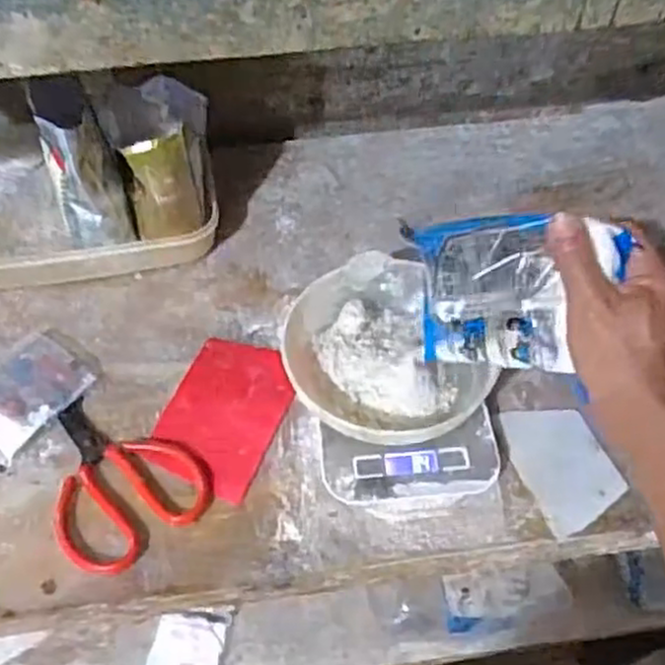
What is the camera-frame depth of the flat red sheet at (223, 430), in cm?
63.9
